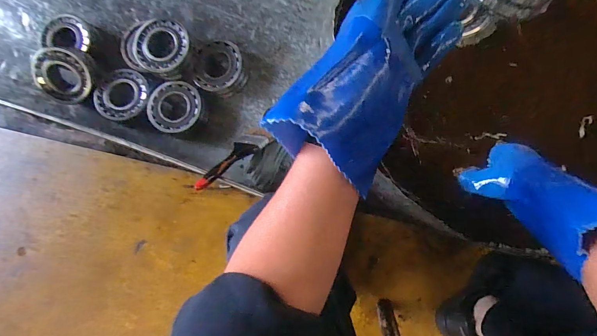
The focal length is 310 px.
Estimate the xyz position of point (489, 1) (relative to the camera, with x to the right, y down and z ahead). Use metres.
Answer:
(0.281, -0.243, 0.440)

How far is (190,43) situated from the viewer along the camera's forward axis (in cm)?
65.0

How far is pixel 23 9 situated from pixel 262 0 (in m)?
0.560

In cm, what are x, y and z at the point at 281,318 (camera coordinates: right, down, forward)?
(-1.2, 11.2, 23.8)

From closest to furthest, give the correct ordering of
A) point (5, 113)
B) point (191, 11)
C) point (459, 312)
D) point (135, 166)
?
point (459, 312), point (191, 11), point (135, 166), point (5, 113)

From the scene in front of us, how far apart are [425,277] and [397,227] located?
5.36 inches

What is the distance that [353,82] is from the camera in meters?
0.234

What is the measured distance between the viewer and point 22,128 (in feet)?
2.770

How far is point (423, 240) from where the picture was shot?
29.79 inches

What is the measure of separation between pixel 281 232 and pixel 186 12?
666mm

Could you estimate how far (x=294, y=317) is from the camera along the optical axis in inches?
9.77

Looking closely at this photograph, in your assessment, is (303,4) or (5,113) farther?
(5,113)

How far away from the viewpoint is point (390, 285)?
2.464 ft

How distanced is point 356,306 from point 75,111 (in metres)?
0.774

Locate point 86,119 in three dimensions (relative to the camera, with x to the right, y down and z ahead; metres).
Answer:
(-0.451, -0.104, 0.703)

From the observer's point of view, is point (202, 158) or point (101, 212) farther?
point (101, 212)

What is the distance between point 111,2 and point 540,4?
2.817ft

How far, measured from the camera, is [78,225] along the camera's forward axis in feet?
2.658

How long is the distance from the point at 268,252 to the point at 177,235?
62.7 cm

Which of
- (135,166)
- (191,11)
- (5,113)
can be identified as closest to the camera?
(191,11)

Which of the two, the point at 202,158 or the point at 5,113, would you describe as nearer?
the point at 202,158

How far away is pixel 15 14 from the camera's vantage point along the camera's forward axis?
2.517 ft

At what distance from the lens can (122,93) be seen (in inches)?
26.96
